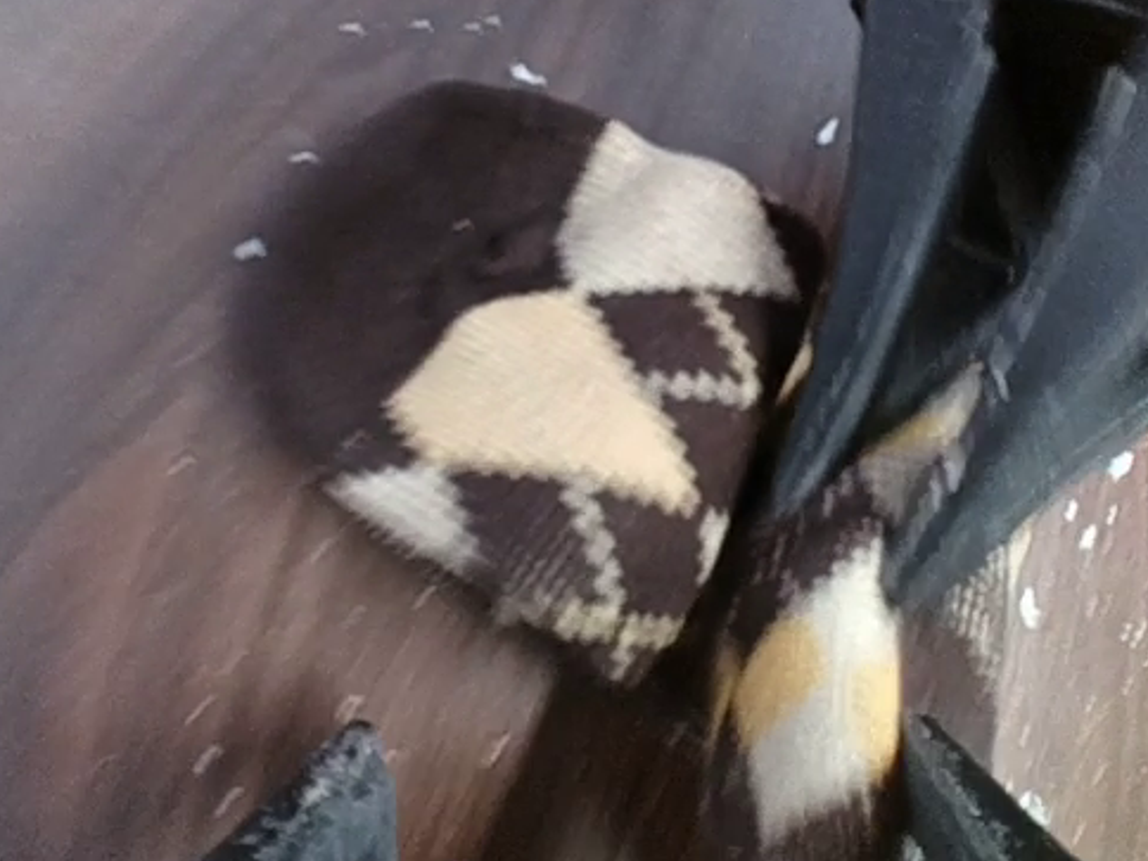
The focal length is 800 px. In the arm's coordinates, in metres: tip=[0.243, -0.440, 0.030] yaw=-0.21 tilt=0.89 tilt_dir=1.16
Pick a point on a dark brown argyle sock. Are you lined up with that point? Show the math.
Dark brown argyle sock: at (534, 371)
Where the gripper would land if lowered vertically: (601, 752)
Gap right in the image ≈ -0.015 m
Gap up in the image ≈ 0.051 m
Image right, in the arm's axes = (cos(yaw), sin(yaw)) = (cos(-0.21), sin(-0.21)) = (0.978, -0.208)
Image up, in the arm's axes = (-sin(yaw), cos(yaw)) = (0.208, 0.978)
Move = gap right × image right + gap up × image up = -0.015 × (0.978, -0.208) + 0.051 × (0.208, 0.978) = (-0.004, 0.053) m
Goal = tip + move = (0.243, -0.440) + (-0.004, 0.053) = (0.239, -0.387) m
Length of the move = √((-0.004)² + 0.053²) = 0.053 m
Lined up (within 0.02 m)? 0.053 ≥ 0.02, so no
